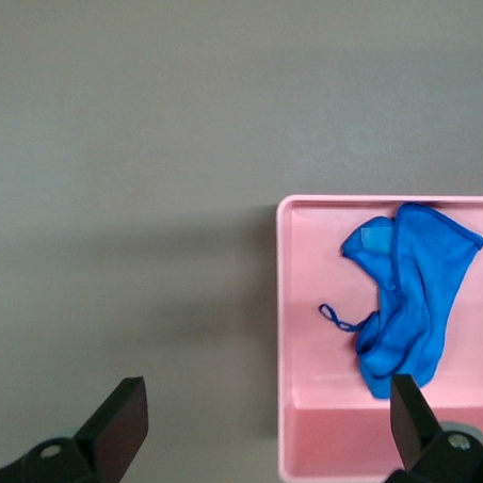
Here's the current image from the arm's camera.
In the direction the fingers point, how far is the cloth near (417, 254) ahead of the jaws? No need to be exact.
23 centimeters.

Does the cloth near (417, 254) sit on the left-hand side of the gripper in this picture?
No.

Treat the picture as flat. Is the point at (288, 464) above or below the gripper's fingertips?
Below.

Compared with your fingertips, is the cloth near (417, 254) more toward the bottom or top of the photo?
Top.

